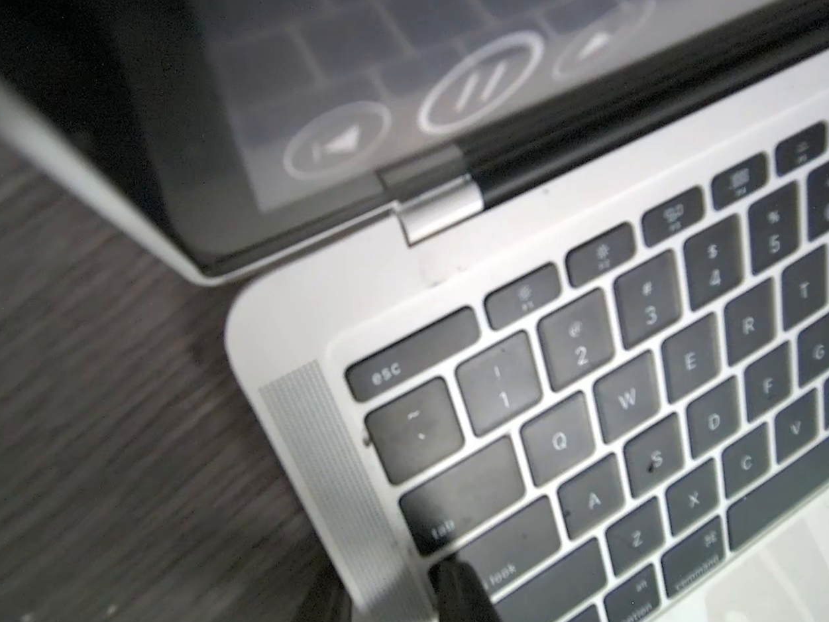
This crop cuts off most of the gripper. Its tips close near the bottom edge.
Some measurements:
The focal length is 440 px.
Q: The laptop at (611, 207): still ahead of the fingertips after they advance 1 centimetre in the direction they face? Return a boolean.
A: true
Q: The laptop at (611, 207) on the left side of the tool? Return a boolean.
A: false
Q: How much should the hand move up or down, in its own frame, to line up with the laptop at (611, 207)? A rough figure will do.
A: up 7 centimetres
